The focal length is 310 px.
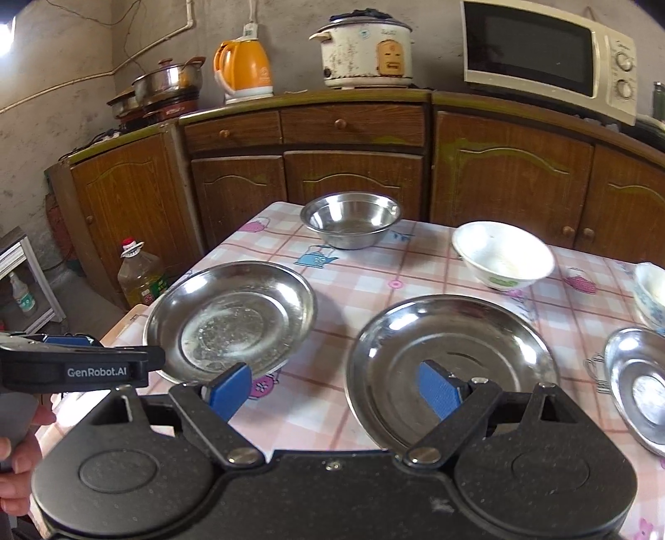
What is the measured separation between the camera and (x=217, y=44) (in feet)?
3.528

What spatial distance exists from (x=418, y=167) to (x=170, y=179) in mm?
816

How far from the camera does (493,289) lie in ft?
1.317

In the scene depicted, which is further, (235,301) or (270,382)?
(235,301)

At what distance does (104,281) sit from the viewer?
1056mm

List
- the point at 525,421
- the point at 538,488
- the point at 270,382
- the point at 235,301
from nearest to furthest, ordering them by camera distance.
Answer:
1. the point at 538,488
2. the point at 525,421
3. the point at 270,382
4. the point at 235,301

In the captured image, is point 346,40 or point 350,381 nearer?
point 350,381

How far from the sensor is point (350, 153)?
74.1 centimetres

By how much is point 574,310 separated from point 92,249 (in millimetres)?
1429

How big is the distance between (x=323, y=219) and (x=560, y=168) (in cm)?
56.8

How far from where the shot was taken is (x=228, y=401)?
102 mm

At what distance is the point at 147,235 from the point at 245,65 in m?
0.695

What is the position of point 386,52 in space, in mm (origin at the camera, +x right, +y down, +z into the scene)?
(148, -671, 673)

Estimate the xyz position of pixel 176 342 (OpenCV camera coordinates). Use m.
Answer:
(-0.193, 0.064, 0.343)

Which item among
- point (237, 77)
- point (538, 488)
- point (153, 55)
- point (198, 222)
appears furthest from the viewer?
point (153, 55)

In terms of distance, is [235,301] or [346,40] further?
[346,40]

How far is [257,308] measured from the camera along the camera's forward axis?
1.292 feet

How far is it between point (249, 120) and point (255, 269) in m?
0.591

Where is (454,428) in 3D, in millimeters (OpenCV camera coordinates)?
(29, 33, 64)

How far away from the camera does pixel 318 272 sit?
459 mm

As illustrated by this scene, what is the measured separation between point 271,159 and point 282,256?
1.516 feet

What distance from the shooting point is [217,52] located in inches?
28.92

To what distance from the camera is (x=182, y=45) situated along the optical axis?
3.643ft
